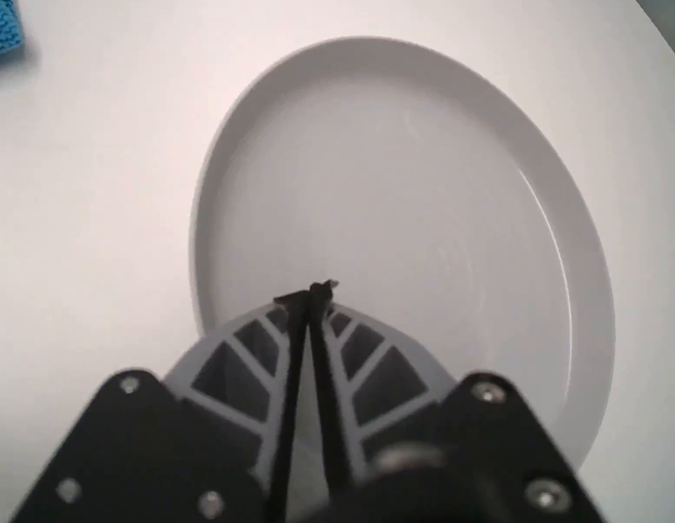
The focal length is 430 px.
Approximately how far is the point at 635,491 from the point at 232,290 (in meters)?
0.228

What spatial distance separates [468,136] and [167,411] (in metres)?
0.178

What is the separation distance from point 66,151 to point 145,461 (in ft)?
0.328

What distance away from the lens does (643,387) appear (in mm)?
225

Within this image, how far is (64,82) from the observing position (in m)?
0.119

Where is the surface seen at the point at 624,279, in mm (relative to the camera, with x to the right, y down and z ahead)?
(165, 14, 239)

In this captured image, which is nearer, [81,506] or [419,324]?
[81,506]

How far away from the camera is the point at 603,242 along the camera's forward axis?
0.238 metres

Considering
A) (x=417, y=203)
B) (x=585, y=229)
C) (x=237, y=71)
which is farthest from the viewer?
(x=585, y=229)

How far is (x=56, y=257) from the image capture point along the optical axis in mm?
110

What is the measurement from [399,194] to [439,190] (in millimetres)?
22

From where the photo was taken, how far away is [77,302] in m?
0.111

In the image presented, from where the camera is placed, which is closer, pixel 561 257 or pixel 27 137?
pixel 27 137

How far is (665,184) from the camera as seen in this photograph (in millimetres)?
306

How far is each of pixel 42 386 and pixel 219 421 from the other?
2.62 inches

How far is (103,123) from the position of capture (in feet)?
0.404

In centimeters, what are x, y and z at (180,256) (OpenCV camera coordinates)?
(-4.8, -0.1, 12.7)

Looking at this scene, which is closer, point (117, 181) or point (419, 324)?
point (117, 181)

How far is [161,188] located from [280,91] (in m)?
0.055

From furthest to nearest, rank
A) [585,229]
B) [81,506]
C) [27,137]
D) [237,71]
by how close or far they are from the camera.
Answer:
[585,229]
[237,71]
[27,137]
[81,506]

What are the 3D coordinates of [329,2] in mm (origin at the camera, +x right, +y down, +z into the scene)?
(-3, -122, 183)

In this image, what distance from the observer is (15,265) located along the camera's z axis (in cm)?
10.4

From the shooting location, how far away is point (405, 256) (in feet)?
0.542
